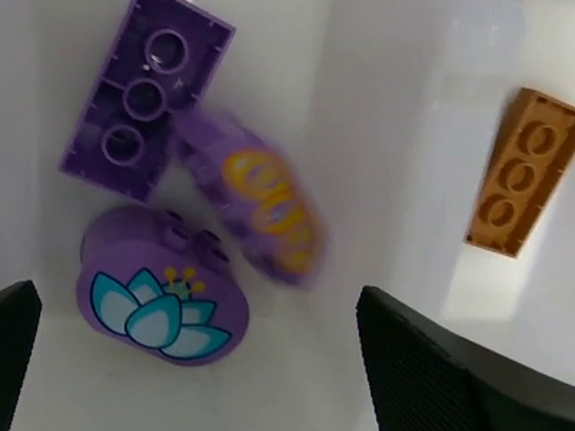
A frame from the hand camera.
Operator: After a 10 cm push forward along its pointing axis, is the end effector still shy of the purple lego at (168, 50)?
Robot: no
Operator: Need the left-right offset of the purple lego at (168, 50) wrt the fingertips. (in centimetres) Digits only. Positive means right.
Robot: -1.0
